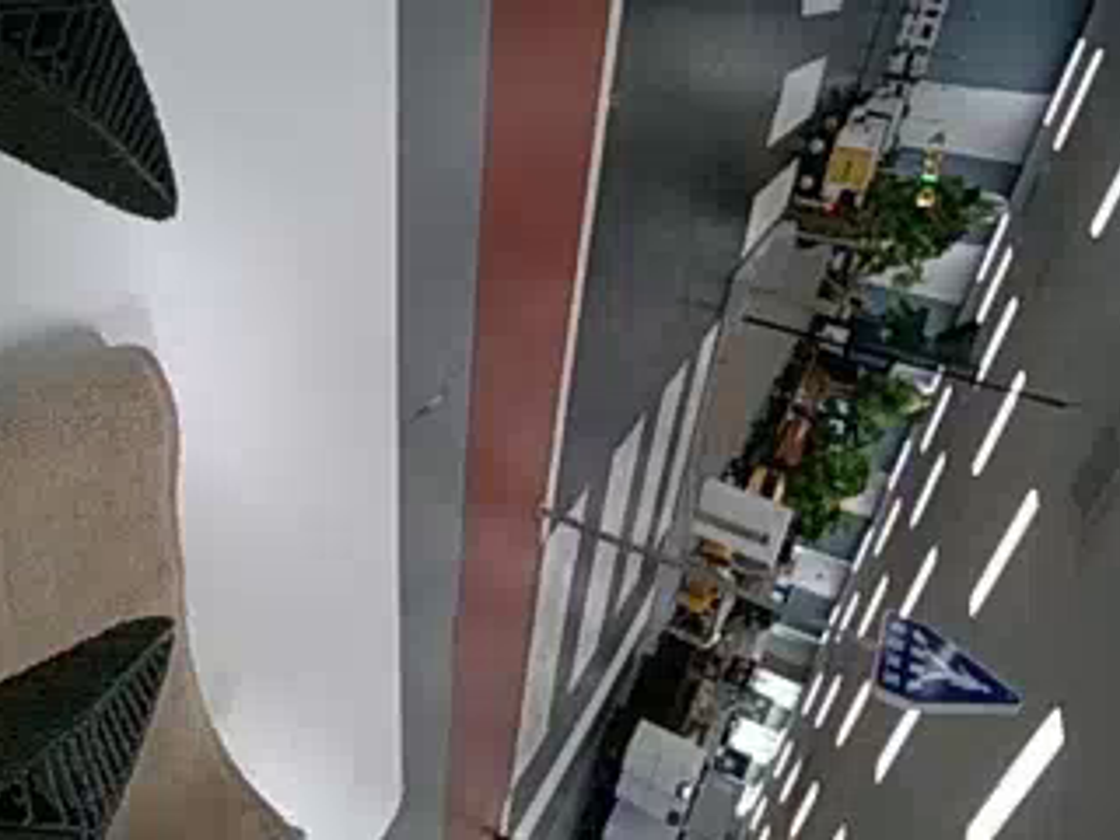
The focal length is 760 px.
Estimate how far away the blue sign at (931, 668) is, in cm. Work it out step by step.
Actual size ≈ 48.8 cm
Edge pixels: (880, 658), (1007, 683)
Apparent size = √((1007 - 880)² + (683 - 658)²) = 129 px
Depth = focal length · actual size / apparent size = 760 · 48.8 / 129 = 287.5 cm
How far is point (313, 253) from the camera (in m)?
0.425
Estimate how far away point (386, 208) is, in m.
0.468
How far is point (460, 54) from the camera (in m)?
1.921
